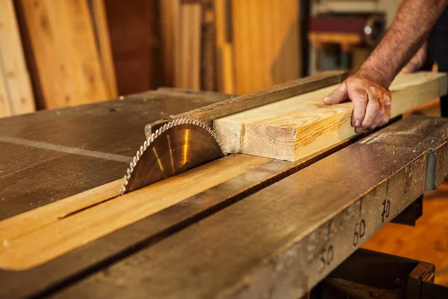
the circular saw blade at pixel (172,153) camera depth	1.64 m
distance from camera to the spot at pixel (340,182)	1.59 m
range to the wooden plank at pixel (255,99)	1.94 m
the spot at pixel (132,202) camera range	1.53 m
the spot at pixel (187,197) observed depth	1.54 m
